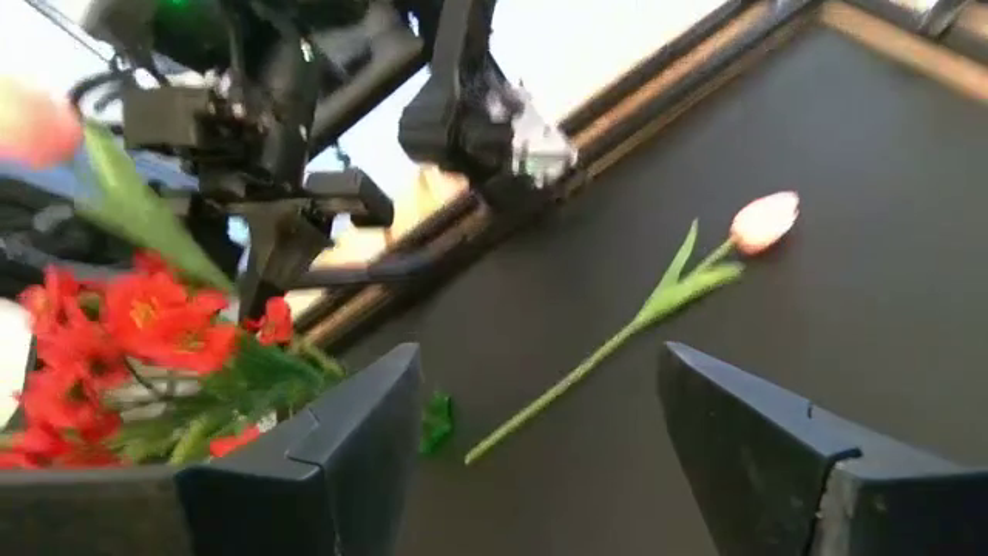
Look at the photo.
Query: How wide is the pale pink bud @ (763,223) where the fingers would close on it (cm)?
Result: I'd estimate 3cm.
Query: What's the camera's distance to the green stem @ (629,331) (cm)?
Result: I'd estimate 42cm.
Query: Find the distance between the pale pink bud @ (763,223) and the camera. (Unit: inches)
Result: 15in, roughly.
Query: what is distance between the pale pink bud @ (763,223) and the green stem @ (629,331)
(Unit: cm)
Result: ~13cm
